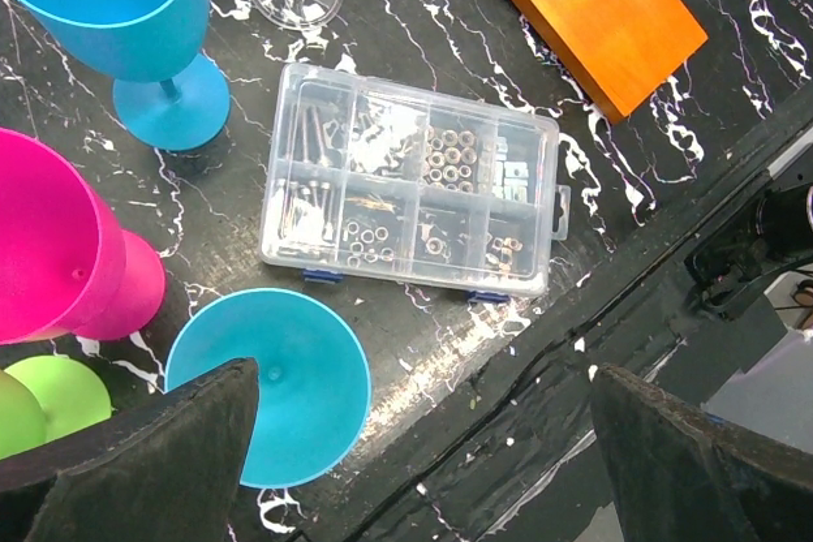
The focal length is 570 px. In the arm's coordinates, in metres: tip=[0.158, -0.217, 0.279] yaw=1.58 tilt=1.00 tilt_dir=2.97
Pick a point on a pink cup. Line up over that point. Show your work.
Pink cup: at (17, 265)
Going straight down, the gripper lands at: (325, 366)
Gap right in the picture ~ -0.166 m
Gap up in the picture ~ 0.051 m
Picture right, in the arm's axes = (cos(yaw), sin(yaw)) = (cos(1.58), sin(1.58)) = (-0.009, 1.000)
Picture up, in the arm's axes = (-sin(yaw), cos(yaw)) = (-1.000, -0.009)
Move = gap right * picture right + gap up * picture up = -0.166 * (-0.009, 1.000) + 0.051 * (-1.000, -0.009) = (-0.050, -0.166) m
Target = tip + move = (0.158, -0.217) + (-0.050, -0.166) = (0.108, -0.383) m
Distance to move = sqrt((-0.050)**2 + (-0.166)**2) = 0.173 m
Lined up to begin with (within 0.02 m)? 0.173 >= 0.02, so no
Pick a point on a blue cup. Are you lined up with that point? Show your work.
Blue cup: at (129, 30)
Going straight down, the gripper lands at: (325, 366)
Gap right in the picture ~ -0.100 m
Gap up in the picture ~ 0.139 m
Picture right, in the arm's axes = (cos(yaw), sin(yaw)) = (cos(1.58), sin(1.58)) = (-0.009, 1.000)
Picture up, in the arm's axes = (-sin(yaw), cos(yaw)) = (-1.000, -0.009)
Move = gap right * picture right + gap up * picture up = -0.100 * (-0.009, 1.000) + 0.139 * (-1.000, -0.009) = (-0.138, -0.101) m
Target = tip + move = (0.158, -0.217) + (-0.138, -0.101) = (0.020, -0.318) m
Distance to move = sqrt((-0.138)**2 + (-0.101)**2) = 0.171 m
Lined up (within 0.02 m)? 0.171 >= 0.02, so no
